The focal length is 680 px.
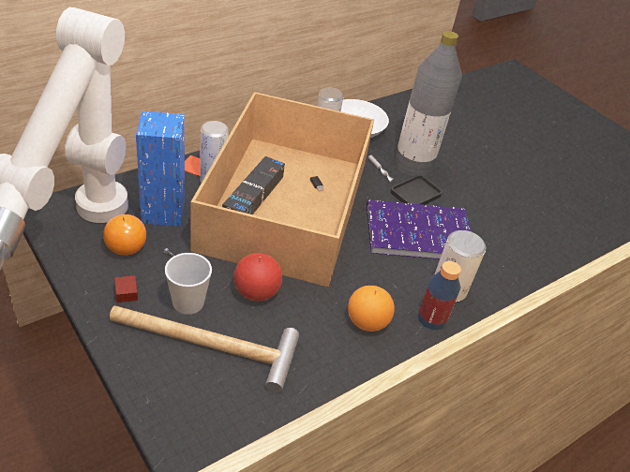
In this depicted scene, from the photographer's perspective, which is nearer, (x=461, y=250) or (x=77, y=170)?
(x=461, y=250)

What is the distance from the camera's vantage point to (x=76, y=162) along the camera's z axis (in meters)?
1.182

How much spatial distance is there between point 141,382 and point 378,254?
50.6 cm

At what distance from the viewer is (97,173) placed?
119.7 centimetres

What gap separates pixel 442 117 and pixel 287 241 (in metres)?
0.453

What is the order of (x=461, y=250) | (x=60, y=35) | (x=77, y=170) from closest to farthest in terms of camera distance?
(x=60, y=35)
(x=461, y=250)
(x=77, y=170)

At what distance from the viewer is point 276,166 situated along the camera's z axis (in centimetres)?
138.2

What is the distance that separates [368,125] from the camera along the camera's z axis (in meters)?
1.417

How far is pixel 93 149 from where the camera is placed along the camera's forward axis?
1.157 m

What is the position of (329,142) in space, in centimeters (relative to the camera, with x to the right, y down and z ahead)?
(3.1, -20.1, 146.6)

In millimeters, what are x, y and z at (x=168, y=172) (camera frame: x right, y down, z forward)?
(-259, -112, 1189)

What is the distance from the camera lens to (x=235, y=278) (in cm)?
113.6

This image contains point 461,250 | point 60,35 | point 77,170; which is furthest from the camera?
point 77,170

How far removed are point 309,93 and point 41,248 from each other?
973mm

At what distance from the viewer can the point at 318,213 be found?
1.349m

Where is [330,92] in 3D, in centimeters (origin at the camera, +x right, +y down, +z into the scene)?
(3.2, -30.5, 143.9)

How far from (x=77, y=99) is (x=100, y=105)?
0.055 metres

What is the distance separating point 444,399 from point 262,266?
0.371 m

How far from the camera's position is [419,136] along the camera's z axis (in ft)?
4.645

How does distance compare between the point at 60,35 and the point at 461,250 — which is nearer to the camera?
the point at 60,35

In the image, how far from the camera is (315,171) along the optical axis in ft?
4.749

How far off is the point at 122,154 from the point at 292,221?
13.60 inches

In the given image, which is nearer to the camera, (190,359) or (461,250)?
(190,359)
